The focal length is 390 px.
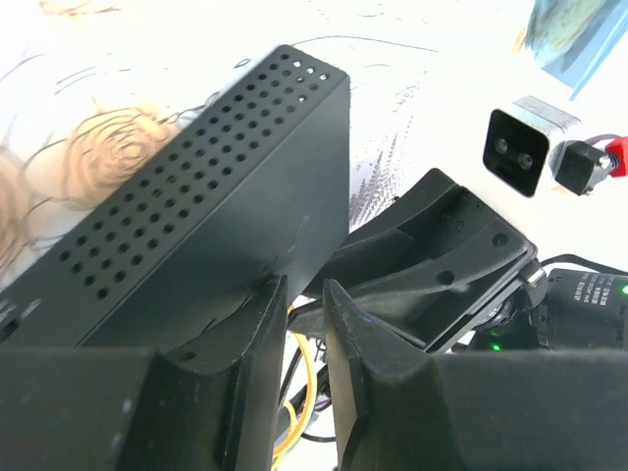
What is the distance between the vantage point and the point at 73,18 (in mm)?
68

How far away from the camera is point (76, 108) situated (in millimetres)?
78

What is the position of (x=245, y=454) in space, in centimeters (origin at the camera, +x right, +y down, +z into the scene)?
(-1.1, 3.9, 6.9)

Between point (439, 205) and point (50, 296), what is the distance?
19.5 centimetres

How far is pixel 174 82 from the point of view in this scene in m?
0.093

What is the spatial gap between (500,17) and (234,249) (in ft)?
1.030

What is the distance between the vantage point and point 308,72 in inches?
4.25

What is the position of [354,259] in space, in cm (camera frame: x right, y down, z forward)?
(2.7, 1.2, 21.8)

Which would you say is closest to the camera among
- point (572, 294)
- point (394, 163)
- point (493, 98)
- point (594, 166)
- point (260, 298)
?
point (260, 298)

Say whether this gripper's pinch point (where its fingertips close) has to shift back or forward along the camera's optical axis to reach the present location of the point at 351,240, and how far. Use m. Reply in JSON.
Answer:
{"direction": "forward", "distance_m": 0.066}

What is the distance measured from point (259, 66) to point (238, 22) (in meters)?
0.013

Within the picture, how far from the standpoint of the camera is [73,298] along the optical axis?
0.277ft

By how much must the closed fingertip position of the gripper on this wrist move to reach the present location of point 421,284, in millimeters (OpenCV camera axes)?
(58, 4, 41)

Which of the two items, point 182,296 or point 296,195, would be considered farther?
point 296,195

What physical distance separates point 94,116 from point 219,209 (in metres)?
0.033

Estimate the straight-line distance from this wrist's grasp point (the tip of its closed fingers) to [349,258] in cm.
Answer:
7.2

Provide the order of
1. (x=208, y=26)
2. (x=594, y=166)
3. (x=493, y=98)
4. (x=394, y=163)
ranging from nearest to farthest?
(x=208, y=26) → (x=594, y=166) → (x=394, y=163) → (x=493, y=98)

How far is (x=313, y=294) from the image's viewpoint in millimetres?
220

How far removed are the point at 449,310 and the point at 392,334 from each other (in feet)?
0.420

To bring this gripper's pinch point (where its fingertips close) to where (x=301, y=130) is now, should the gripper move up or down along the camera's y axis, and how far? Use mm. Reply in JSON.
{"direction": "up", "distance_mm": 47}

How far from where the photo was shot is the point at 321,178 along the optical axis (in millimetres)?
130

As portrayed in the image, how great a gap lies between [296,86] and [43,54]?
0.059 m

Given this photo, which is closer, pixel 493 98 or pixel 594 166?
pixel 594 166

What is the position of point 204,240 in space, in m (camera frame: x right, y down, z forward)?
(-0.025, 0.000, 0.096)

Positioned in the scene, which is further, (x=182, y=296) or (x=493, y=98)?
(x=493, y=98)

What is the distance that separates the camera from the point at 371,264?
226 millimetres

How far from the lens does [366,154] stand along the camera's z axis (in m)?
0.226
